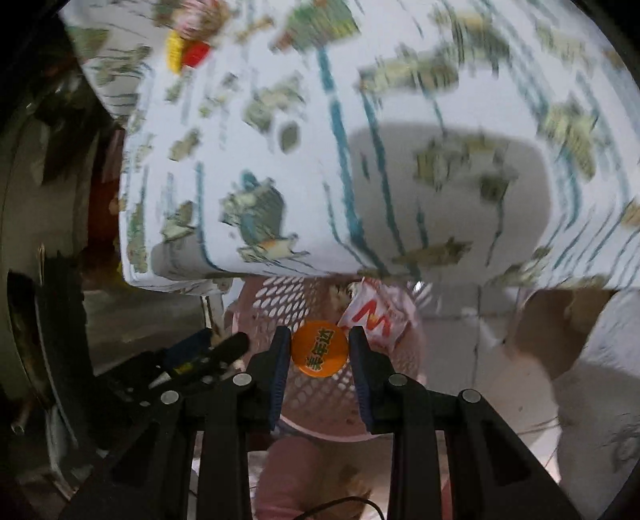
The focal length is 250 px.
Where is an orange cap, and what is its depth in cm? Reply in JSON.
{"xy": [320, 348], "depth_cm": 11.8}
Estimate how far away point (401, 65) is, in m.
0.087
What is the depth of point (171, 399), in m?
0.064
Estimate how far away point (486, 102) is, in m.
0.073
